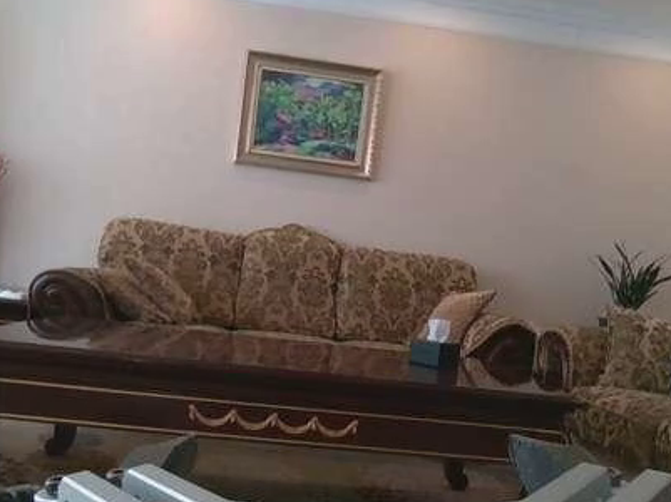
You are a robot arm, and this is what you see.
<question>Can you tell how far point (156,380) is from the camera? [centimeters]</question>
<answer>170.4</answer>
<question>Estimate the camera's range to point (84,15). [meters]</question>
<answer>3.779</answer>
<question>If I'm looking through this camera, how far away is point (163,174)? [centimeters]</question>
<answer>380.0</answer>
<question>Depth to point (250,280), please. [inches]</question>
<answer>138.7</answer>
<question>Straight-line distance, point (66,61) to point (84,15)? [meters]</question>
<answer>0.278</answer>
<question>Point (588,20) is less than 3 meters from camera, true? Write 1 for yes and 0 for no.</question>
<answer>0</answer>
